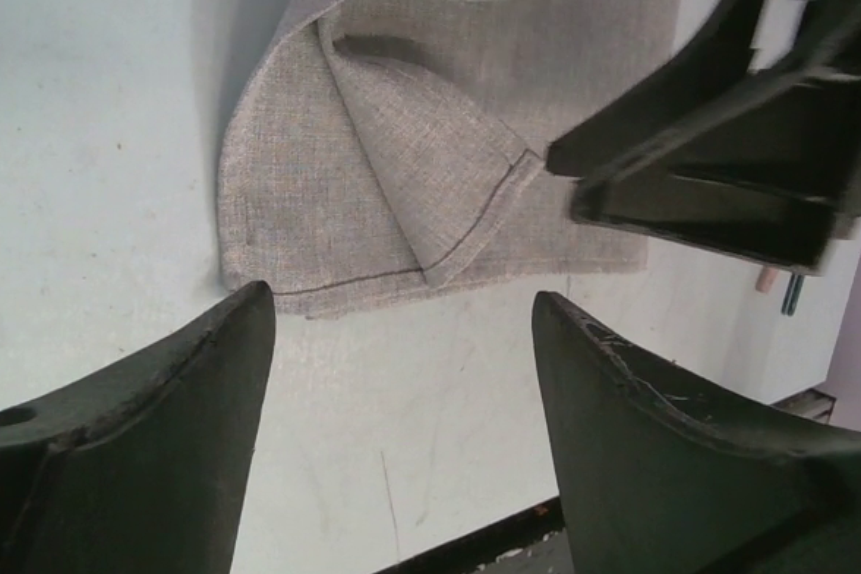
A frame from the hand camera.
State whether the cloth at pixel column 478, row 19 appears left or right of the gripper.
Right
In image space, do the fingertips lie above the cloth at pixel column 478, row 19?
No
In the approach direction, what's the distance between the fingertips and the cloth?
About 7in
